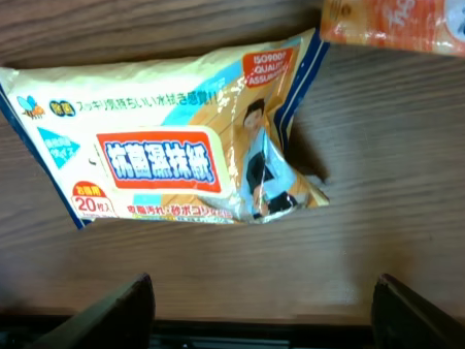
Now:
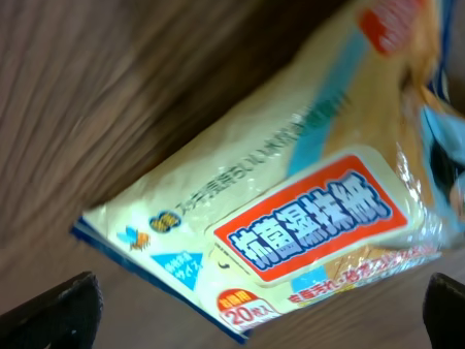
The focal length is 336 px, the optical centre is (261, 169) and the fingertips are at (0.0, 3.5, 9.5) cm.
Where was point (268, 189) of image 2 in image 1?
[147, 126]
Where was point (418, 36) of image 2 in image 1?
[279, 86]
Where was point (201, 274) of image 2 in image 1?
[72, 160]
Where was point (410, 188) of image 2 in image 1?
[230, 171]
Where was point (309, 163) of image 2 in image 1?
[179, 123]
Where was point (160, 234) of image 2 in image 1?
[54, 115]
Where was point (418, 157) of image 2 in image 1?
[242, 155]
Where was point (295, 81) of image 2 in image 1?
[195, 69]
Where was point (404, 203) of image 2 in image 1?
[223, 179]
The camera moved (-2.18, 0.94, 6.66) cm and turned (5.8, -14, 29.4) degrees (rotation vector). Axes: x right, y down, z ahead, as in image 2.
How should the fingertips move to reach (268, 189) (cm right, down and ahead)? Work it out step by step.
Same point in image 1: (147, 126)
Lens distortion: small
With the camera's turn undone = (147, 126) rotated by (-5.8, 14, -29.4) degrees = (232, 198)
Disparity in x = 232 - 268 = -36 px
Pixels from centre = 232 - 261 = -29 px
Depth = (focal length * move right - pixels from centre * move ahead) / disparity = (336 * (-2.18) - (-29) * 6.66) / (-36) = (-732.48 - (-193.14)) / (-36) = -539.34 / (-36) = 15.0 cm
Right of the camera = (x - centre x) * depth / focal length = (268 - 261) * 15.0 / 336 = 0.3 cm
Down from the camera = (y - centre y) * depth / focal length = (189 - 169) * 15.0 / 336 = 0.9 cm
From the fingertips = (right, down, depth) - fingertips = (0.3, 0.9, 15.0) - (0.0, 3.5, 9.5) = (0.3, -2.6, 5.5) cm
Between the fingers? no
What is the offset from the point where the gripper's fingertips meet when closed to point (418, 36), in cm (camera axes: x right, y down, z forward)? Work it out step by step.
Same point in image 1: (279, 86)
Lens distortion: small
With the camera's turn undone = (279, 86) rotated by (-5.8, 14, -29.4) degrees = (323, 99)
Disparity in x = 323 - 418 = -95 px
Pixels from centre = 323 - 261 = 62 px
Depth = (focal length * move right - pixels from centre * move ahead) / disparity = (336 * (-2.18) - 62 * 6.66) / (-95) = (-732.48 - 412.92) / (-95) = -1145.4 / (-95) = 12.1 cm
Right of the camera = (x - centre x) * depth / focal length = (418 - 261) * 12.1 / 336 = 5.7 cm
Down from the camera = (y - centre y) * depth / focal length = (36 - 169) * 12.1 / 336 = -4.8 cm
From the fingertips = (right, down, depth) - fingertips = (5.7, -4.8, 12.1) - (0.0, 3.5, 9.5) = (5.7, -8.3, 2.6) cm
Between the fingers? no
